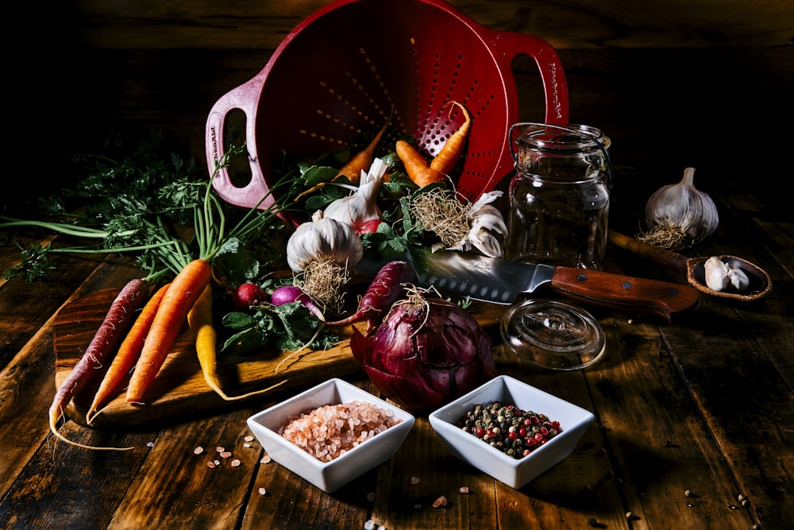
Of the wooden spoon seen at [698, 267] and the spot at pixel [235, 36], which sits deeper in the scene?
The spot at pixel [235, 36].
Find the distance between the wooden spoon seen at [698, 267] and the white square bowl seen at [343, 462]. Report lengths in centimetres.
Around 40.4 cm.
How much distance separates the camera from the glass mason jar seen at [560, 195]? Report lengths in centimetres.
Around 97.9 cm.
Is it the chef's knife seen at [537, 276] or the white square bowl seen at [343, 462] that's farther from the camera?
The chef's knife.
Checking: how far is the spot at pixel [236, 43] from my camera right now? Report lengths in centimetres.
Around 130.0 cm.
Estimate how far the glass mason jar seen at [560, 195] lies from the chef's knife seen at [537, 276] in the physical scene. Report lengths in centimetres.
Around 9.7 cm.
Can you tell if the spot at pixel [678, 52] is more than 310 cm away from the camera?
No.
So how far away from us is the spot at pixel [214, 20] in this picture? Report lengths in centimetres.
Around 128.9 cm.
